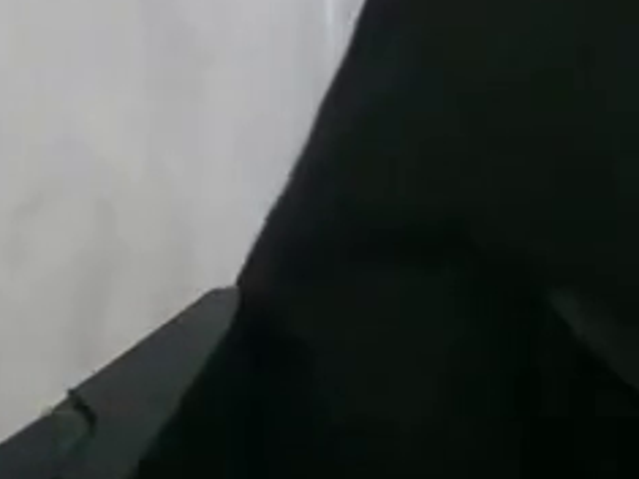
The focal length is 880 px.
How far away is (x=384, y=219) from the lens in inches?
4.81

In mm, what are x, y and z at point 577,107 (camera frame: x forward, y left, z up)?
(126, -37, 19)

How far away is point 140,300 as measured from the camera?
0.416ft

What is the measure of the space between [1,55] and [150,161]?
0.031 m

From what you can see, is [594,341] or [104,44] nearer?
[594,341]

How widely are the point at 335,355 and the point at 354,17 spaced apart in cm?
5.5

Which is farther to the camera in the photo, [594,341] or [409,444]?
[409,444]

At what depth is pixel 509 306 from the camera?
0.119 m

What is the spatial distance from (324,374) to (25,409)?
4.2 centimetres

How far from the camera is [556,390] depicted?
0.332 ft

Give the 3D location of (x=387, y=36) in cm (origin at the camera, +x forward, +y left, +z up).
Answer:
(13.1, -1.0, 3.1)

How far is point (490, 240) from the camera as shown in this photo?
0.121m

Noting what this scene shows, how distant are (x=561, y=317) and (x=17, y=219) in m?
0.079

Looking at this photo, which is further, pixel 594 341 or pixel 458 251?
pixel 458 251

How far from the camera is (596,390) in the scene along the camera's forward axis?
3.52 inches

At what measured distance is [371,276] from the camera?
0.121m

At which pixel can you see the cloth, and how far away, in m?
(613,85), 0.127 m

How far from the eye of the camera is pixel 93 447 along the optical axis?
6.6 cm
